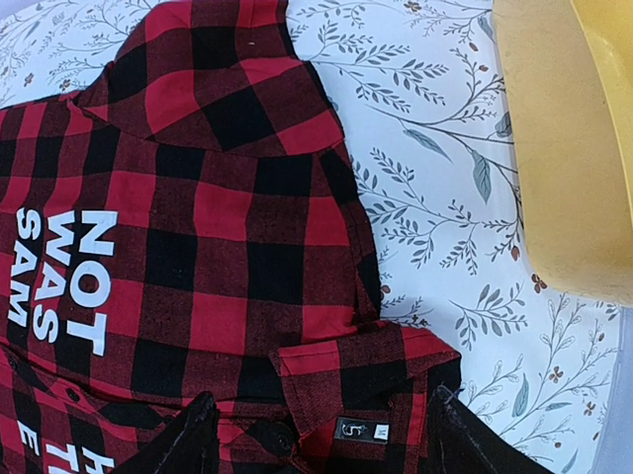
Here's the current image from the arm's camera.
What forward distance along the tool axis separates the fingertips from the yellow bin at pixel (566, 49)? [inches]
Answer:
Something like 4.0 inches.
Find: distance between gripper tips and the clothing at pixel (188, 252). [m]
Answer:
That's about 0.152 metres.
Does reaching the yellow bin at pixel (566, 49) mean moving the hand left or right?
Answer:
Easy: right.
